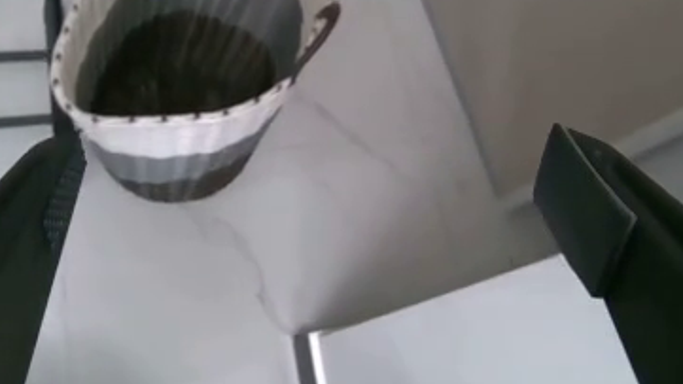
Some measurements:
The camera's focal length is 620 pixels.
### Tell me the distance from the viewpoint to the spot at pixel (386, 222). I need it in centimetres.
That's 135.8 cm.

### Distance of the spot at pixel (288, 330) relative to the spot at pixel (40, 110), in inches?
roughly 25.6 in

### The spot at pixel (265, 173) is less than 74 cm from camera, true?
No

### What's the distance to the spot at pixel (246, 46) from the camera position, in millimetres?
1212 mm from the camera.

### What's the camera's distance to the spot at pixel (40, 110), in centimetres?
It's roughly 114.3 cm from the lens.

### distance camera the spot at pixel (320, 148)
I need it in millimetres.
About 1349 mm.

